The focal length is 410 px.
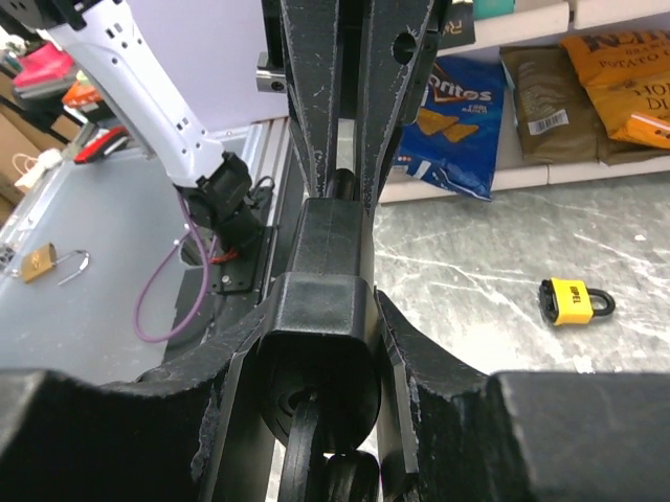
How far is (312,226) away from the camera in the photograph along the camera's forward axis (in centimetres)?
11.2

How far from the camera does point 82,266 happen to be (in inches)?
26.65

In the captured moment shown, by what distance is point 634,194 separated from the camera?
1.690ft

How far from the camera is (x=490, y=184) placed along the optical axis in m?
0.532

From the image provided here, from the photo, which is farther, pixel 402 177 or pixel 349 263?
pixel 402 177

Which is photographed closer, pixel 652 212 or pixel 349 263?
pixel 349 263

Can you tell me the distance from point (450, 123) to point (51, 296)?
671 mm

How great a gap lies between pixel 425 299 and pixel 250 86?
52.4 centimetres

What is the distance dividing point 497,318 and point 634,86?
36.5 centimetres

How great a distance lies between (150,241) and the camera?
0.677 m

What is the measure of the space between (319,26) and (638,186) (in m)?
0.548

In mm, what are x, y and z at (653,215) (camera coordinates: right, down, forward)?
(375, -39, 491)

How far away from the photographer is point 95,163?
876 mm

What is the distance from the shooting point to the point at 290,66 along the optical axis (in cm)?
14.4

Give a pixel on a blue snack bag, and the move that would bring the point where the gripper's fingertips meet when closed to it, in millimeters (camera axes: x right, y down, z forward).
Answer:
(461,113), offset (178, -216, 449)

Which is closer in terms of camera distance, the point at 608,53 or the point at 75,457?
the point at 75,457

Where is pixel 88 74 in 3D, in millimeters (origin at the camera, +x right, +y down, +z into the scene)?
(-252, -173, 403)

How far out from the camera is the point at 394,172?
59.7 cm
